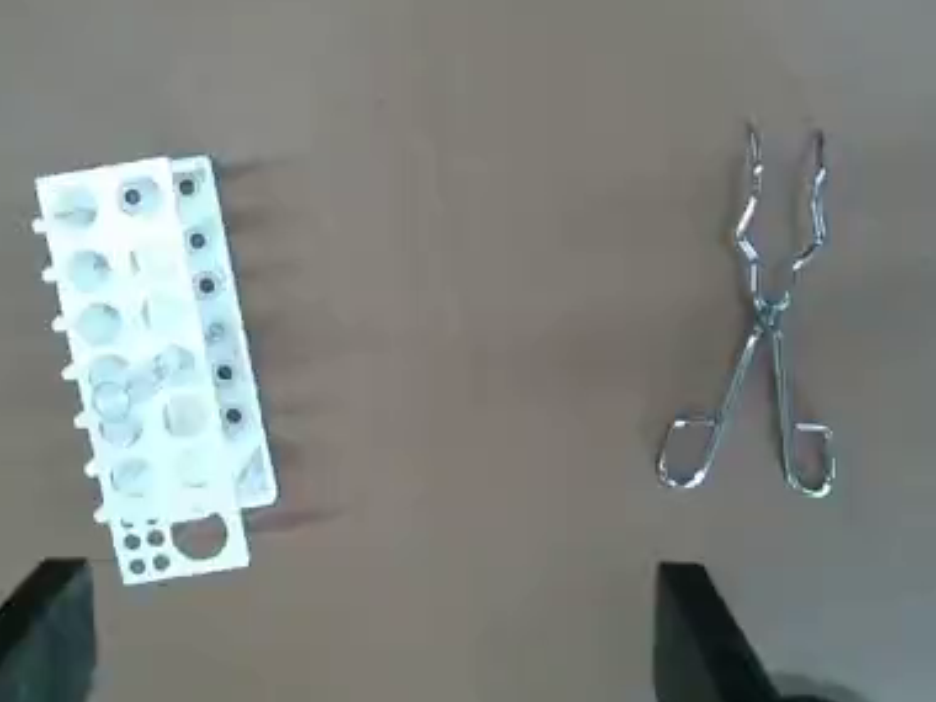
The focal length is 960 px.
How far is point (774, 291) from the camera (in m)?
0.585
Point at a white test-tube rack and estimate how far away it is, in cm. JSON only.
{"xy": [156, 368], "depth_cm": 49.7}
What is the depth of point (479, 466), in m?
0.602
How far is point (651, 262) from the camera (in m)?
0.584
